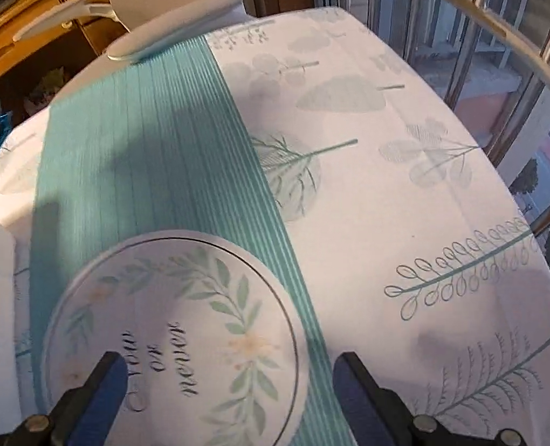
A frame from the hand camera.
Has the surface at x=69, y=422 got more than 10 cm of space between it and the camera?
no

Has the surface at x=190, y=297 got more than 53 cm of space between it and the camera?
no

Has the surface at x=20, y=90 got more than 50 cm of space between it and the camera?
yes

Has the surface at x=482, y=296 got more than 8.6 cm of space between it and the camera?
yes

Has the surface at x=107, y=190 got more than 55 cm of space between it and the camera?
no

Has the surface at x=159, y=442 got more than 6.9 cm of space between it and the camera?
yes

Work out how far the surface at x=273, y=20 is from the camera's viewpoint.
38.5 cm

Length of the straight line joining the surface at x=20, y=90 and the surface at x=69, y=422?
165.5 cm

